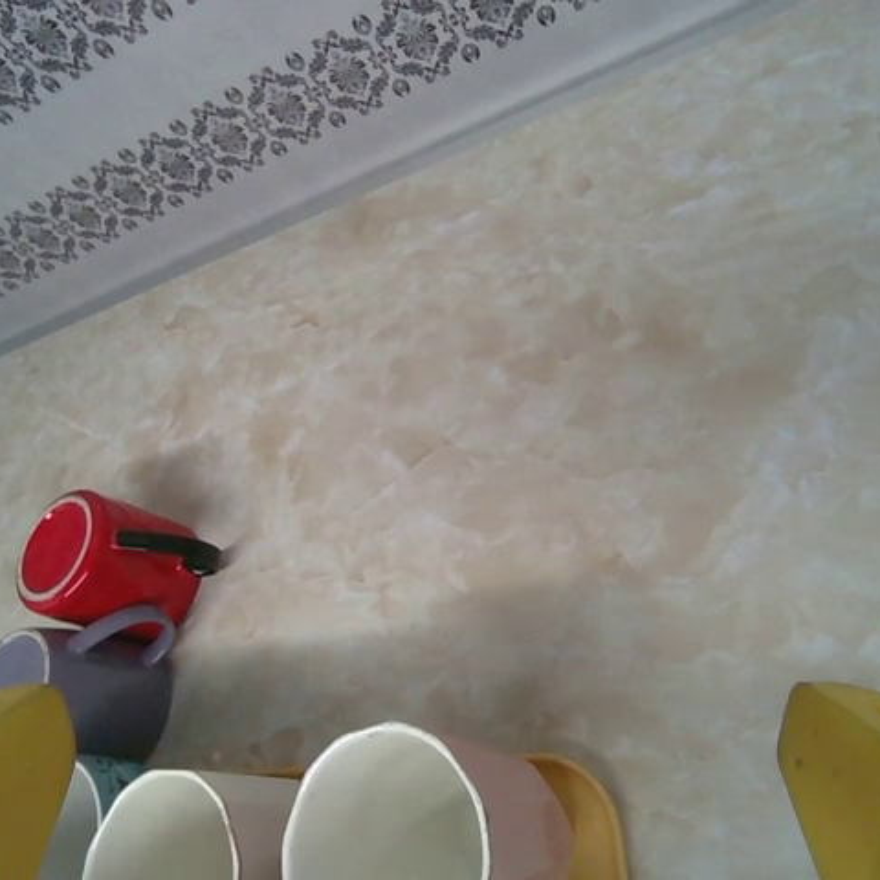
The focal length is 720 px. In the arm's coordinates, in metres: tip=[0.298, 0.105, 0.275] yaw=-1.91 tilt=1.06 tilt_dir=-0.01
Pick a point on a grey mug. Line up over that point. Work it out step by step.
Grey mug: at (114, 679)
Where the gripper would land: (740, 811)
Gap right in the image ~ -0.333 m
Gap up in the image ~ 0.079 m
Image right, in the arm's axes = (cos(yaw), sin(yaw)) = (cos(-1.91), sin(-1.91)) = (-0.333, -0.943)
Image up, in the arm's axes = (-sin(yaw), cos(yaw)) = (0.943, -0.333)
Move = gap right * image right + gap up * image up = -0.333 * (-0.333, -0.943) + 0.079 * (0.943, -0.333) = (0.185, 0.288) m
Goal = tip + move = (0.298, 0.105) + (0.185, 0.288) = (0.483, 0.393) m
Distance to move = sqrt(0.185**2 + 0.288**2) = 0.342 m
Lined up already (within 0.02 m)? 0.342 >= 0.02, so no
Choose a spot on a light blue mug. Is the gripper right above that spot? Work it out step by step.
Light blue mug: at (98, 778)
Where the gripper would land: (740, 811)
Gap right in the image ~ -0.262 m
Gap up in the image ~ 0.017 m
Image right, in the arm's axes = (cos(yaw), sin(yaw)) = (cos(-1.91), sin(-1.91)) = (-0.333, -0.943)
Image up, in the arm's axes = (-sin(yaw), cos(yaw)) = (0.943, -0.333)
Move = gap right * image right + gap up * image up = -0.262 * (-0.333, -0.943) + 0.017 * (0.943, -0.333) = (0.103, 0.241) m
Goal = tip + move = (0.298, 0.105) + (0.103, 0.241) = (0.401, 0.346) m
Distance to move = sqrt(0.103**2 + 0.241**2) = 0.262 m
Lined up (within 0.02 m)? 0.262 >= 0.02, so no
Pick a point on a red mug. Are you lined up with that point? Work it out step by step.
Red mug: at (101, 554)
Where the gripper would land: (740, 811)
Gap right in the image ~ -0.325 m
Gap up in the image ~ 0.146 m
Image right, in the arm's axes = (cos(yaw), sin(yaw)) = (cos(-1.91), sin(-1.91)) = (-0.333, -0.943)
Image up, in the arm's axes = (-sin(yaw), cos(yaw)) = (0.943, -0.333)
Move = gap right * image right + gap up * image up = -0.325 * (-0.333, -0.943) + 0.146 * (0.943, -0.333) = (0.246, 0.258) m
Goal = tip + move = (0.298, 0.105) + (0.246, 0.258) = (0.544, 0.363) m
Distance to move = sqrt(0.246**2 + 0.258**2) = 0.356 m
Lined up (within 0.02 m)? 0.356 >= 0.02, so no
